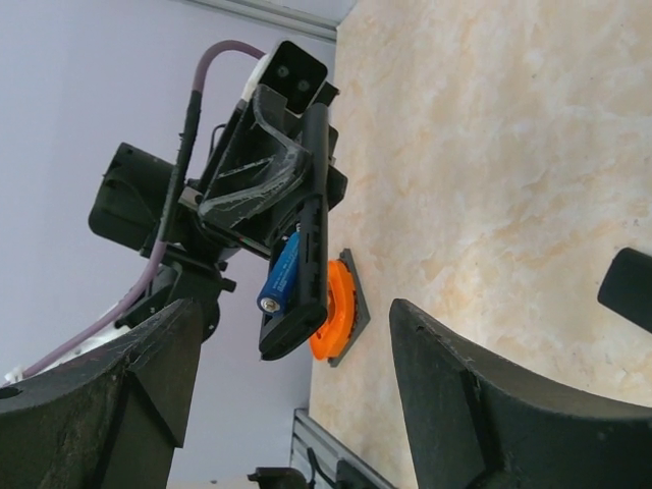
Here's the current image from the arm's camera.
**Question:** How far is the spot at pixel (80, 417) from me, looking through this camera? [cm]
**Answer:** 6.7 centimetres

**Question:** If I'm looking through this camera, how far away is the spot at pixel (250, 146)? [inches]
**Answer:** 10.4 inches

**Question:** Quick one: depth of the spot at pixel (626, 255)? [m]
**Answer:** 0.279 metres

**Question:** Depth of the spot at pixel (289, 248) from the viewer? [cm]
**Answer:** 17.4 centimetres

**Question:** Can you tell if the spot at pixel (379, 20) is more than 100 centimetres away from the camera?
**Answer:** no

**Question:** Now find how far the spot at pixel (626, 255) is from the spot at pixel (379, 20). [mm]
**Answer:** 519 millimetres

